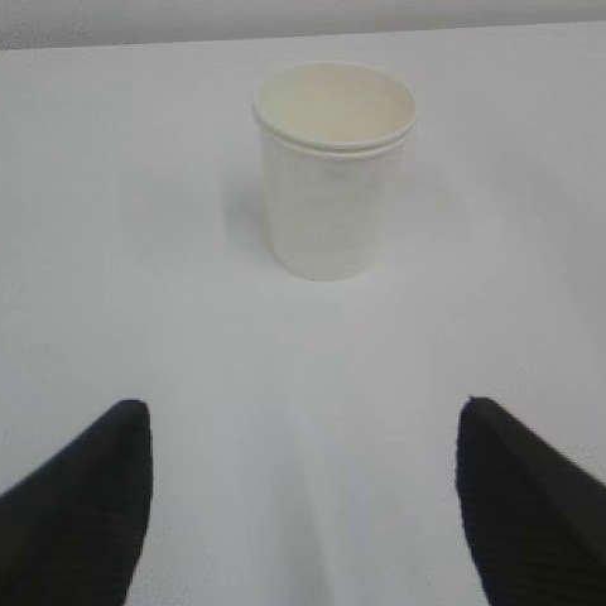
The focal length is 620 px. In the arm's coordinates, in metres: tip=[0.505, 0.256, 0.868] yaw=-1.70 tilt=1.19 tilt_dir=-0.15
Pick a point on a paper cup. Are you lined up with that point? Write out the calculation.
Paper cup: at (332, 168)
Where the gripper would land, going straight down: below the image
Offset right in the image ~ 0.014 m
Offset up in the image ~ 0.150 m
Image right, in the arm's axes = (cos(yaw), sin(yaw)) = (cos(-1.70), sin(-1.70)) = (-0.129, -0.992)
Image up, in the arm's axes = (-sin(yaw), cos(yaw)) = (0.992, -0.129)
Move = offset right * image right + offset up * image up = 0.014 * (-0.129, -0.992) + 0.150 * (0.992, -0.129) = (0.147, -0.033) m
Target = tip + move = (0.505, 0.256) + (0.147, -0.033) = (0.652, 0.223) m
Length of the move = sqrt(0.147**2 + (-0.033)**2) = 0.151 m
Lined up (within 0.02 m)? 0.151 >= 0.02, so no
